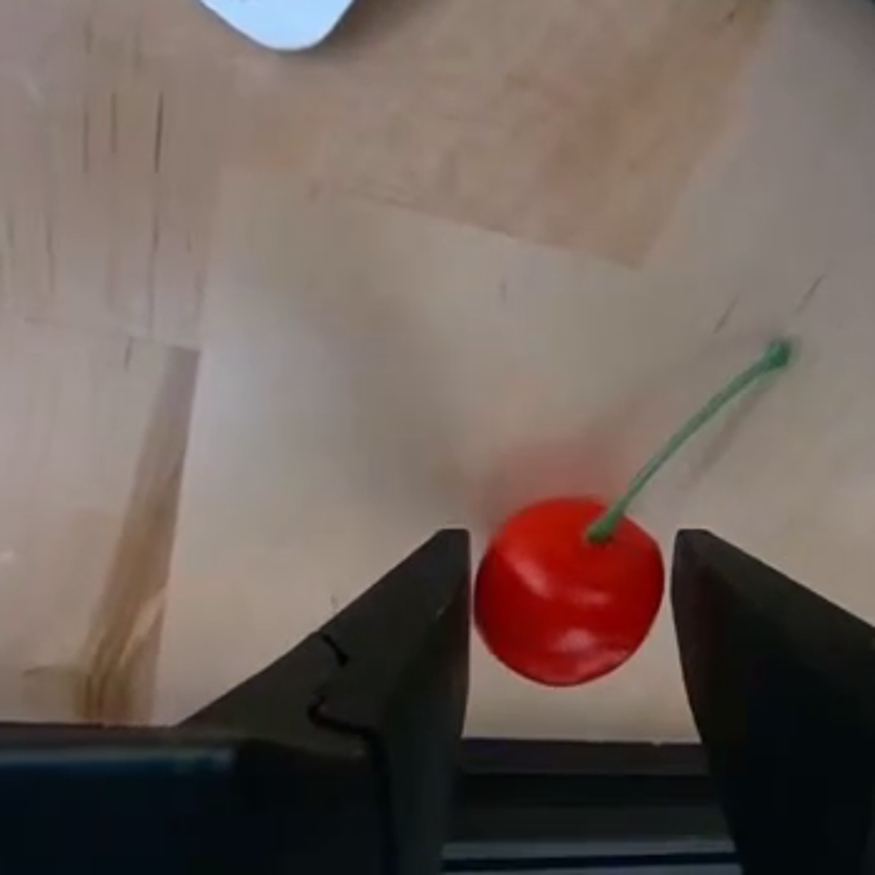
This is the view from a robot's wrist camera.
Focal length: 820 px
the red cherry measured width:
2.3 cm
